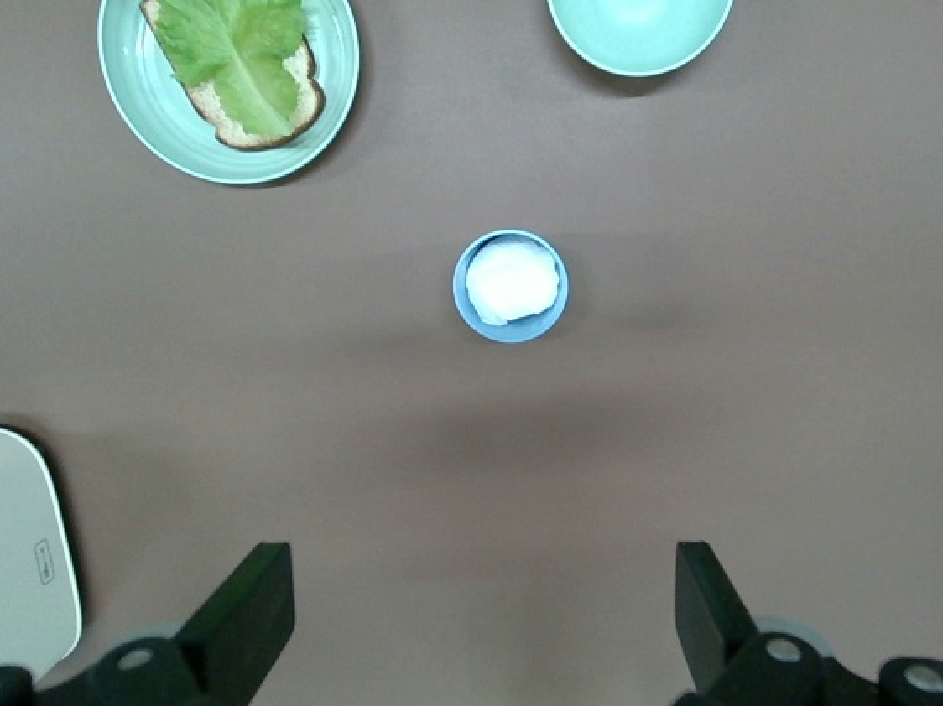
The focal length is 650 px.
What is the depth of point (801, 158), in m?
0.53
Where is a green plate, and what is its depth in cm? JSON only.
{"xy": [150, 101], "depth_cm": 51.1}
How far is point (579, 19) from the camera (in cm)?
49.4
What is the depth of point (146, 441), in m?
0.58
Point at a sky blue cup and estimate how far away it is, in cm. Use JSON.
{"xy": [524, 329], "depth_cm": 49.9}
